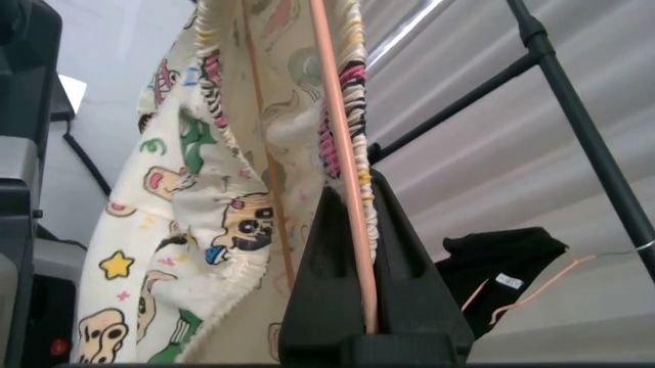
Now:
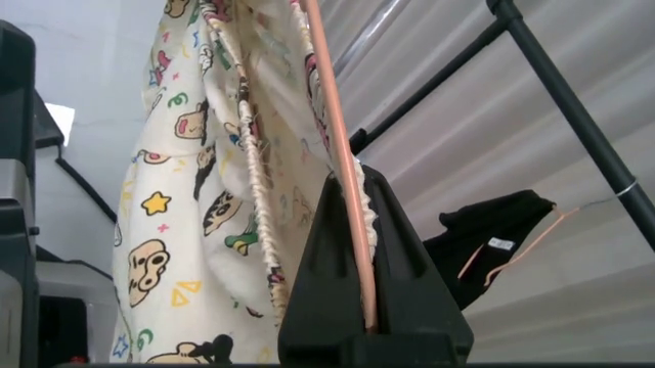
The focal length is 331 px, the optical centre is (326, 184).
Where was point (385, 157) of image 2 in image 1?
[393, 168]
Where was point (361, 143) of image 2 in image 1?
[374, 157]
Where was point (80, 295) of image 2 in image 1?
[71, 277]
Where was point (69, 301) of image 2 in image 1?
[59, 281]
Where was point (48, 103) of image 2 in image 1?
[63, 76]
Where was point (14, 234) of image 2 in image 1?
[17, 216]
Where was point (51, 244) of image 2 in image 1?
[50, 223]
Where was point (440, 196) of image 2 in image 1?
[444, 219]
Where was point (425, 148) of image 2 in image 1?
[434, 169]
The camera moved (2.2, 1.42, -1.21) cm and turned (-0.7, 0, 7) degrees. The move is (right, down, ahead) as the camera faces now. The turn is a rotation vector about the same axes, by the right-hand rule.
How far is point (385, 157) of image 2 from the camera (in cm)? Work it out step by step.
In image 1: (393, 168)
Lens distortion: small
Without the rotation = (393, 168) rotated by (0.7, 0, -7) degrees = (390, 156)
Parallax in x = 390 - 385 = 5 px, too small to triangulate
Estimated depth ~ 138.3 cm
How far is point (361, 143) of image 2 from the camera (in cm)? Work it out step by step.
In image 1: (374, 157)
Lens distortion: small
Without the rotation = (374, 157) rotated by (0.7, 0, -7) degrees = (370, 147)
Parallax in x = 370 - 361 = 9 px, too small to triangulate
Estimated depth ~ 81.2 cm
